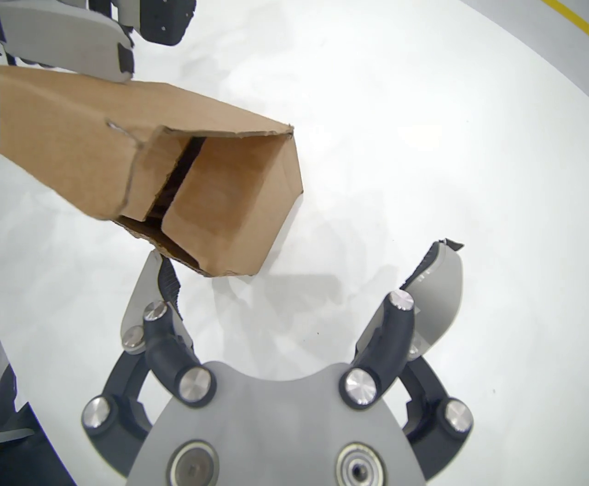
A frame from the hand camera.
please estimate depth for the surface at (316, 196)
(1) 0.184 m (2) 0.316 m
1
Distance of the surface at (401, 257) from the lens?
(1) 0.167 m (2) 0.357 m (3) 0.078 m (4) 0.037 m
1
Work out how far the surface at (396, 351) is from the camera's viewpoint.
(1) 0.034 m (2) 0.066 m
2
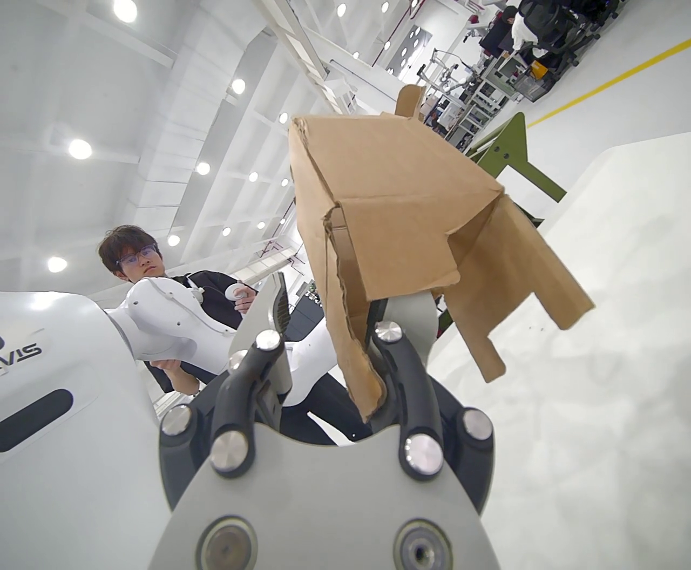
please estimate depth for the surface at (411, 395)
(1) 0.141 m (2) 0.069 m
2
Distance of the surface at (171, 81) from the lens?
(1) 2.513 m (2) 0.349 m (3) 1.302 m (4) 0.674 m
1
Work out how far the surface at (240, 151) is from the camera's viewpoint.
(1) 2.137 m (2) 7.724 m (3) 4.063 m (4) 14.685 m
3
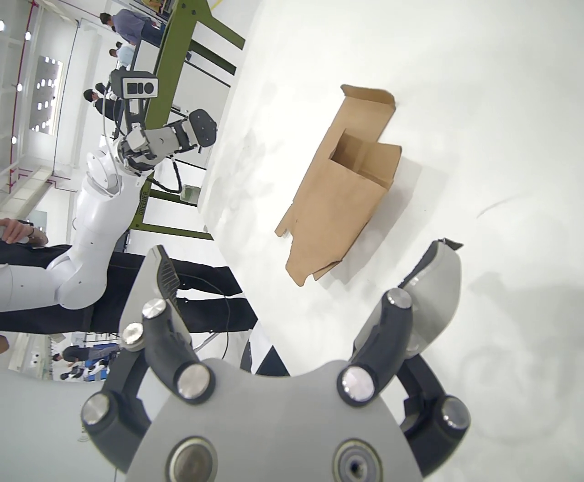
please estimate depth for the surface at (367, 144)
(1) 0.138 m (2) 0.243 m
2
Distance of the surface at (73, 55) from the lens?
(1) 4.112 m (2) 8.720 m (3) 18.495 m (4) 39.227 m
1
Work out how far the surface at (65, 101) is from the camera's viewpoint.
(1) 4.340 m (2) 6.381 m
1
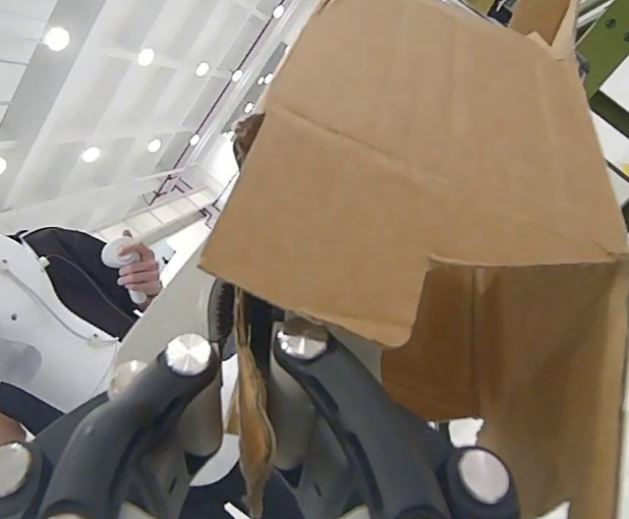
please estimate depth for the surface at (483, 76)
(1) 0.040 m (2) 0.068 m (3) 0.116 m
3
Distance of the surface at (163, 109) from the lens?
(1) 3.693 m (2) 5.510 m
2
Work out how far the surface at (487, 164) is from the camera's viewpoint.
(1) 0.156 m (2) 0.242 m (3) 0.100 m
3
